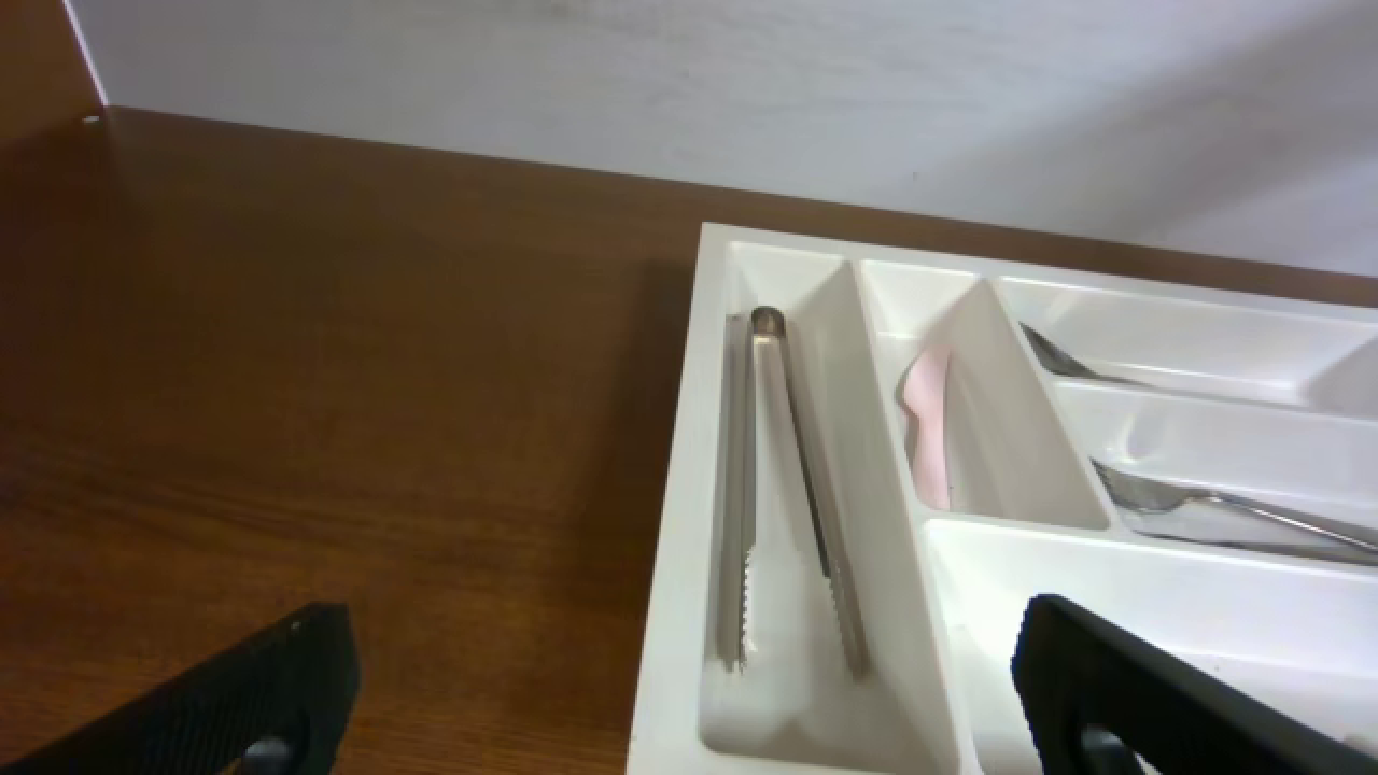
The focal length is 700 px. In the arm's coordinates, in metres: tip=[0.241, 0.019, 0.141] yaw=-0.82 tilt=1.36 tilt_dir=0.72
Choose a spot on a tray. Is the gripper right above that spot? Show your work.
Tray: pixel (1256, 423)
Going straight down, the gripper lands: below the image
Error right in the image ~ 0.287 m
Error up in the image ~ 0.198 m
Image right, in the arm's axes = (cos(yaw), sin(yaw)) = (cos(-0.82), sin(-0.82)) = (0.682, -0.731)
Image up, in the arm's axes = (-sin(yaw), cos(yaw)) = (0.731, 0.682)
Move = error right * image right + error up * image up = 0.287 * (0.682, -0.731) + 0.198 * (0.731, 0.682) = (0.340, -0.075) m
New position = tip + move = (0.241, 0.019) + (0.340, -0.075) = (0.581, -0.056) m
Length of the move = sqrt(0.340**2 + (-0.075)**2) = 0.348 m
Lined up (within 0.02 m)? 0.348 >= 0.02, so no
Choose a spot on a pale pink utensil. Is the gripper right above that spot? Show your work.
Pale pink utensil: pixel (926, 384)
Going straight down, the gripper lands: below the image
Error right in the image ~ 0.150 m
Error up in the image ~ 0.256 m
Image right, in the arm's axes = (cos(yaw), sin(yaw)) = (cos(-0.82), sin(-0.82)) = (0.682, -0.731)
Image up, in the arm's axes = (-sin(yaw), cos(yaw)) = (0.731, 0.682)
Move = error right * image right + error up * image up = 0.150 * (0.682, -0.731) + 0.256 * (0.731, 0.682) = (0.289, 0.065) m
New position = tip + move = (0.241, 0.019) + (0.289, 0.065) = (0.530, 0.084) m
Length of the move = sqrt(0.289**2 + 0.065**2) = 0.296 m
Lined up (within 0.02 m)? 0.296 >= 0.02, so no
